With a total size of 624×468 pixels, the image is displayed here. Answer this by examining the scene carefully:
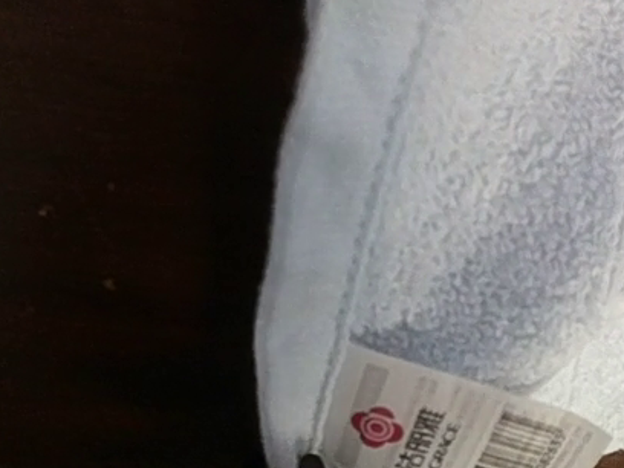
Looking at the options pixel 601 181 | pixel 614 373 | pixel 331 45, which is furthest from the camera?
pixel 614 373

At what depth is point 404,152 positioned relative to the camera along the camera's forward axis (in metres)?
0.080

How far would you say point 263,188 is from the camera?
82 millimetres

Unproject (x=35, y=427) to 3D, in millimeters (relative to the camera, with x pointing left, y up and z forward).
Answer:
(54, -39, 87)

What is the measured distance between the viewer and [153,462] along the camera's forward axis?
0.315 ft

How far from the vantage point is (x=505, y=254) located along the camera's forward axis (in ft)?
0.298

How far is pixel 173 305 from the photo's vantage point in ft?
0.280

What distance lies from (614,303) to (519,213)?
0.040 metres

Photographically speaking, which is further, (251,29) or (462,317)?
(462,317)

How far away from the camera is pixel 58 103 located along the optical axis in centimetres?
7.0

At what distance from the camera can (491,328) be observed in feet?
0.315

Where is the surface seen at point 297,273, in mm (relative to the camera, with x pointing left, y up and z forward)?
(2, -6, 82)

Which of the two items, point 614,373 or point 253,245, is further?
point 614,373

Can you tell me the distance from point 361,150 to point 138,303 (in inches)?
1.77

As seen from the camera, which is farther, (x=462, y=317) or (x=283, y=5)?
(x=462, y=317)

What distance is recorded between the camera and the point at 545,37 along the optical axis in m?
0.077

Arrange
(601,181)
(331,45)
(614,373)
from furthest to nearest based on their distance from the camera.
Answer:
1. (614,373)
2. (601,181)
3. (331,45)

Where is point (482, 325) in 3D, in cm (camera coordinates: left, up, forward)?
(-3.3, -1.8, 9.6)

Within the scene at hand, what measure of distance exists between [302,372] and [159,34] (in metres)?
0.060

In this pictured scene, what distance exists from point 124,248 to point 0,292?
2.4cm

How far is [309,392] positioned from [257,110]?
0.050 m

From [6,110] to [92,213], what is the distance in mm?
21

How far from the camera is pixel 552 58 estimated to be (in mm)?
79
